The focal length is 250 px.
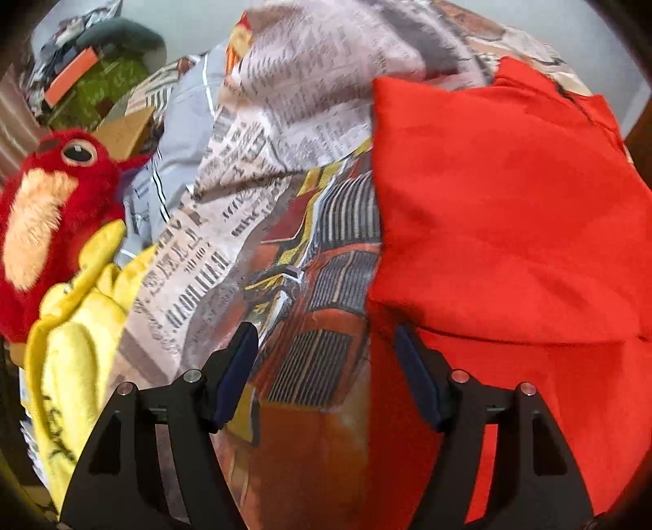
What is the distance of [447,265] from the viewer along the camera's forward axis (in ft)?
0.377

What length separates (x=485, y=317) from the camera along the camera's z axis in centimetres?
10.5

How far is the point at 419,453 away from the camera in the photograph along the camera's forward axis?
89mm

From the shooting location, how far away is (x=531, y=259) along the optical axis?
4.10 inches

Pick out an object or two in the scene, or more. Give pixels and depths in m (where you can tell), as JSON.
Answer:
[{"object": "printed bedspread", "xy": [261, 135], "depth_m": 0.186}, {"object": "yellow cloth", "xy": [78, 334]}, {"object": "red plush toy", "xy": [53, 212]}, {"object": "red jacket", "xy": [509, 212], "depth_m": 0.115}]

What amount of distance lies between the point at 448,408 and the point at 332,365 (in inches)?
3.23

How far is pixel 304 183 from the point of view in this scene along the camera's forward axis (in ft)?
0.642

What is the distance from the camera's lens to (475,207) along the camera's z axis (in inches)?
4.80

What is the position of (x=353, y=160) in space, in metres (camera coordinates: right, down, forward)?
(0.022, -0.082, 0.189)

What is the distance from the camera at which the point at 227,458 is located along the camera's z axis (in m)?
0.112

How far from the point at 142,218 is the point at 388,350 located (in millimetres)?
256

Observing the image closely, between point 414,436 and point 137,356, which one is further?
point 137,356

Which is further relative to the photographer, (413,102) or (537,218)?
(413,102)

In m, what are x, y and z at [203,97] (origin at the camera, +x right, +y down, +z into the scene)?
(-0.110, -0.150, 0.169)

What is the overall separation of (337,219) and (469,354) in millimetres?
122

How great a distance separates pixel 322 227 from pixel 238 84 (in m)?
0.141

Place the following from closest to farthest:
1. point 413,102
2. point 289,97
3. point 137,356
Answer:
point 137,356 → point 413,102 → point 289,97

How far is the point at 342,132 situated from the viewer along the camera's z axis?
20.4cm
